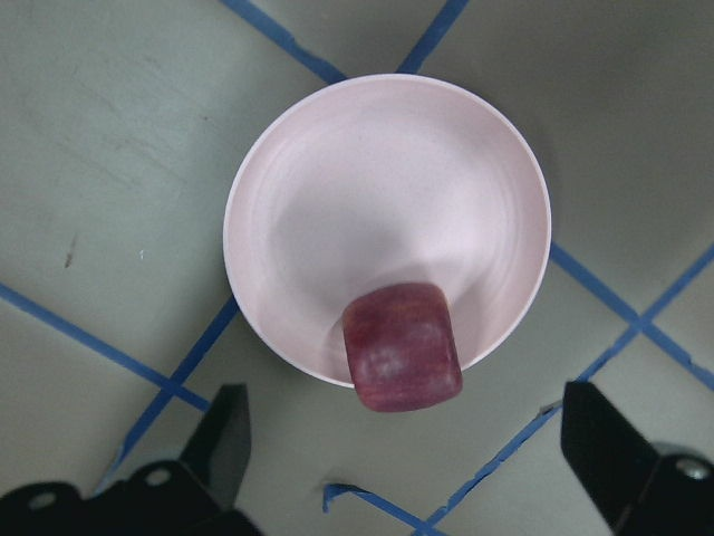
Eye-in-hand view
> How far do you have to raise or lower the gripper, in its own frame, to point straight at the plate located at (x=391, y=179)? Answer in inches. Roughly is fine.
You'd move 2 inches up.
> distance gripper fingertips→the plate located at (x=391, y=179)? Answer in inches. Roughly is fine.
7 inches away.
